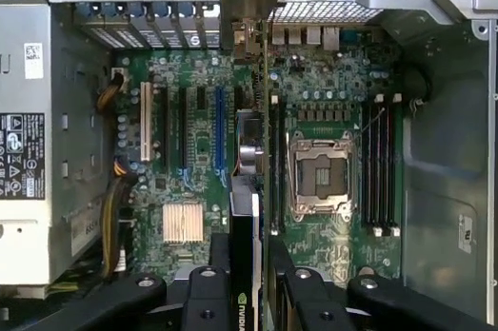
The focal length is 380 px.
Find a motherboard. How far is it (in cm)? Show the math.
Position in the image: (185, 103)
Edge pixels: (124, 163), (400, 156)
Size in the image = √((400 − 124)² + (163 − 156)²) = 276 px
Actual size ≈ 30.9 cm
Distance from the camera = focal length × actual size / size in the image = 380 × 30.9 / 276 = 42.5 cm
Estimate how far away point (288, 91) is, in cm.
41.8
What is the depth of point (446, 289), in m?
0.340
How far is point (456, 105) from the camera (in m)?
0.324
